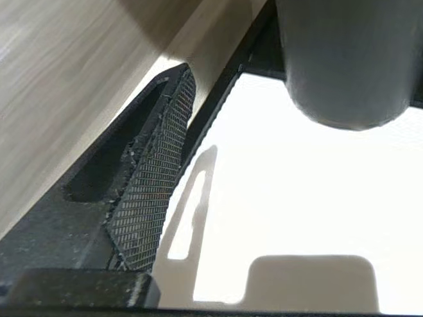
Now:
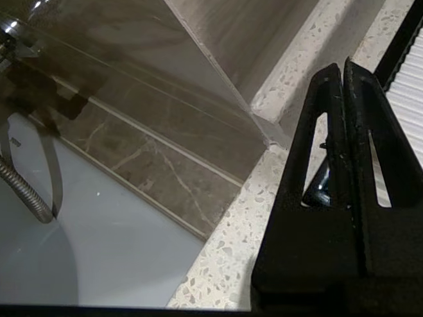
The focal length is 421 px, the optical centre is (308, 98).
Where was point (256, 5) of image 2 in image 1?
out of view
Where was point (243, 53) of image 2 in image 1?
out of view
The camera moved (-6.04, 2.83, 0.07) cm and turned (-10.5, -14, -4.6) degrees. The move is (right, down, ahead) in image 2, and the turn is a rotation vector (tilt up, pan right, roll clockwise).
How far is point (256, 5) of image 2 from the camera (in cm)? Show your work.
In image 1: out of view, so can't triangulate
Depth ≈ 19.0 cm
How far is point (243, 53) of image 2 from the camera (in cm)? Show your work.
In image 1: out of view, so can't triangulate
Depth ≈ 19.5 cm
